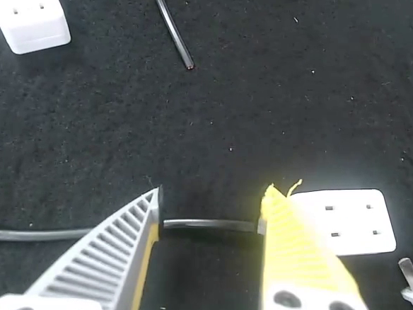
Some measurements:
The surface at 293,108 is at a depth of 19.2 centimetres.
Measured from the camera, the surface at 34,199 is 14.2 centimetres away.
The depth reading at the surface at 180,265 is 14.6 centimetres.
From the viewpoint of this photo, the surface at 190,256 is 14.9 centimetres away.
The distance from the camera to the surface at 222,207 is 16.0 centimetres.
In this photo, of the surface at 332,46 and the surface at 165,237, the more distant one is the surface at 332,46.
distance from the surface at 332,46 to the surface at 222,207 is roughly 13.7 centimetres
